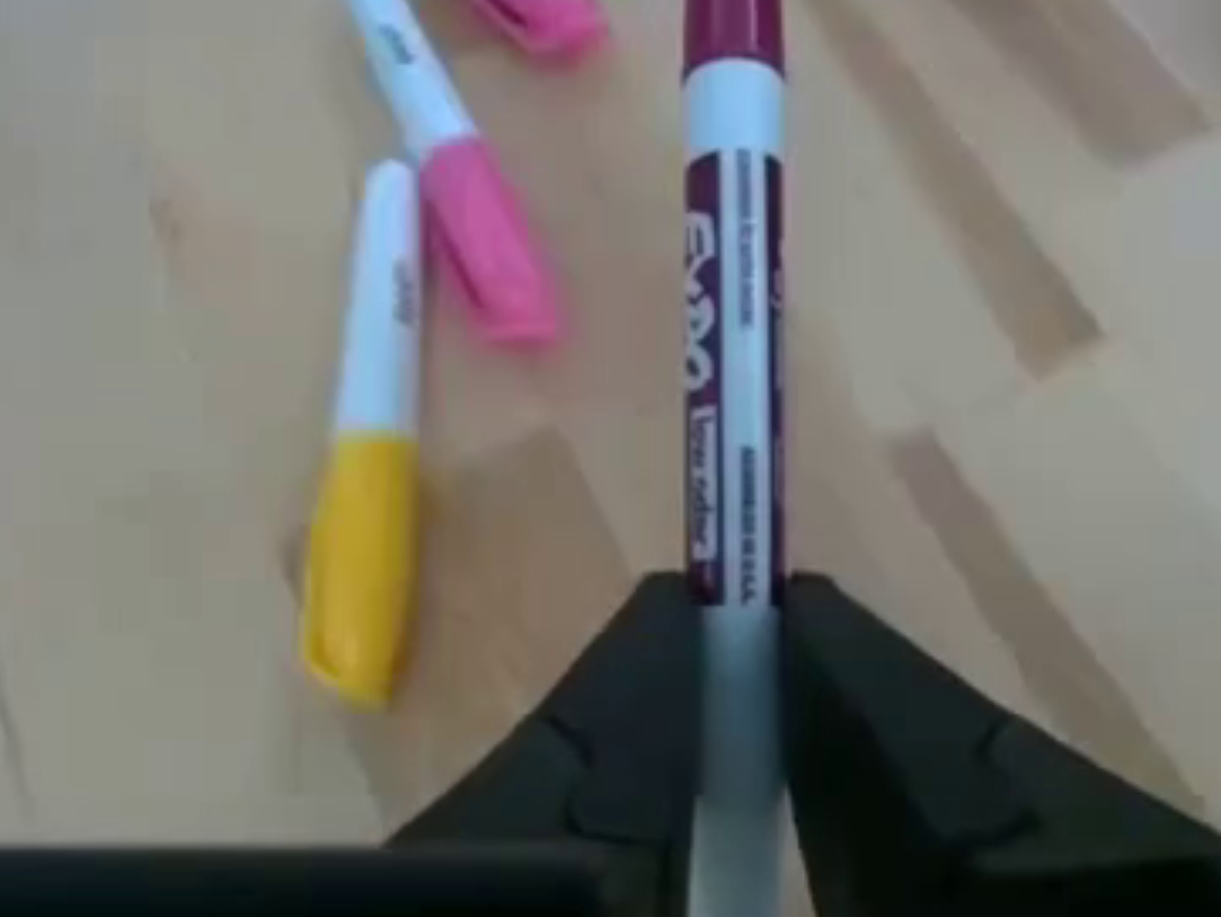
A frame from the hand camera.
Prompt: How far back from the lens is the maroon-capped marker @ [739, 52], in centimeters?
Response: 11.3 centimeters

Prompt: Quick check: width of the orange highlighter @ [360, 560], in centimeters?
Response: 1.2 centimeters

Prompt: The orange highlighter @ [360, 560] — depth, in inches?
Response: 6.0 inches

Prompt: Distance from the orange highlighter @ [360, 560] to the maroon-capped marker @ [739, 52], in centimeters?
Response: 8.5 centimeters

